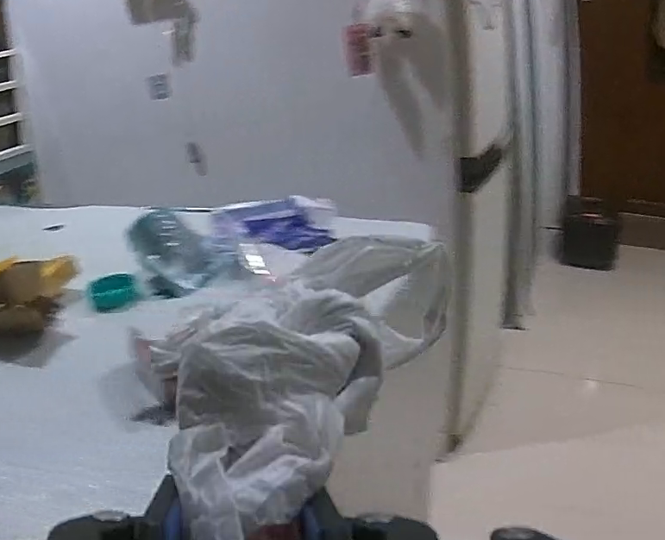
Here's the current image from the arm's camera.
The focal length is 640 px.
(1) Work out how far the white plastic bag @ <278, 372> is from the camera's viewpoint. [feet]
Solution: 0.5 feet.
(2) Quick one: how much further out is the point at <656, 234> than the point at <212, 474>? [feet]
Solution: 8.9 feet.
(3) What's the distance from my viewpoint to the point at <47, 41>? [feet]
Solution: 4.9 feet.
(4) Give me the depth of the point at <488, 427>. [feet]
Solution: 5.2 feet.
(5) Let me know whether the point at <492, 94> is farther from the camera than 10 feet. True or false?
Solution: False.
(6) which one closer to camera, the point at <591, 213> or the point at <145, 22>?
Solution: The point at <145, 22>.
